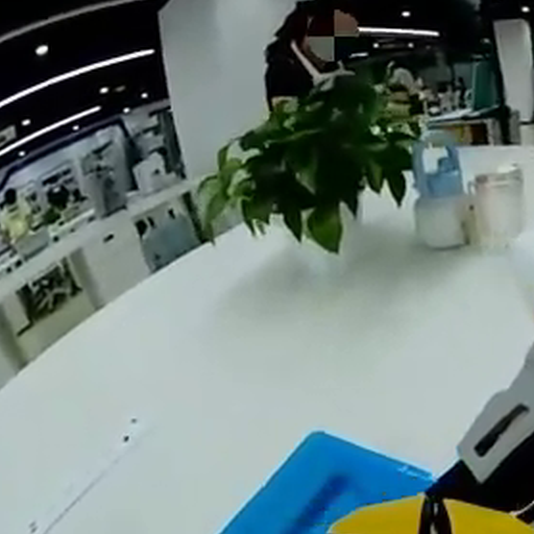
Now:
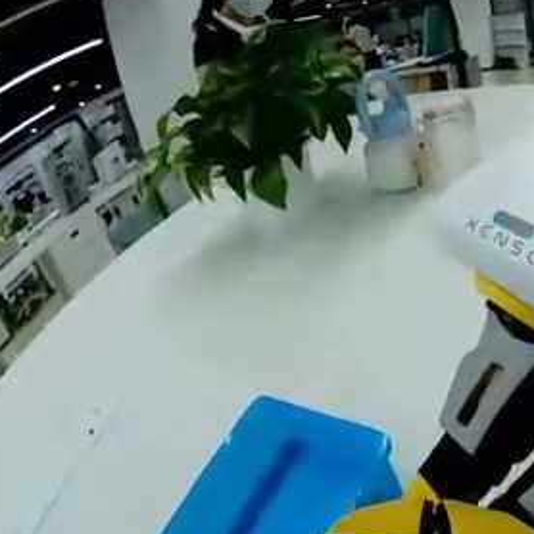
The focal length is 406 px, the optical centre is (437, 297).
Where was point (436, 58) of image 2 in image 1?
[482, 113]
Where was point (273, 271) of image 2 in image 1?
[321, 312]
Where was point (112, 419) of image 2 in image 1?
[150, 432]
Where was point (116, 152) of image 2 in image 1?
[157, 164]
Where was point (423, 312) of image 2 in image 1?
[466, 368]
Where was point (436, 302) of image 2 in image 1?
[479, 360]
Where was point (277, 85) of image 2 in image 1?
[346, 137]
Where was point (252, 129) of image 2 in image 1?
[316, 176]
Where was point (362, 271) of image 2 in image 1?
[408, 323]
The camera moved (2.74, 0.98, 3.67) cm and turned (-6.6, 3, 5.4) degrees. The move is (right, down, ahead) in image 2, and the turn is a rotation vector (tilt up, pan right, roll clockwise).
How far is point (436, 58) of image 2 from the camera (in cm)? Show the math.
In image 1: (482, 113)
Lens distortion: too large to triangulate
Depth: about 163.4 cm
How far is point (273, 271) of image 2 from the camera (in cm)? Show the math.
In image 1: (321, 312)
Lens distortion: too large to triangulate
Depth: about 53.6 cm
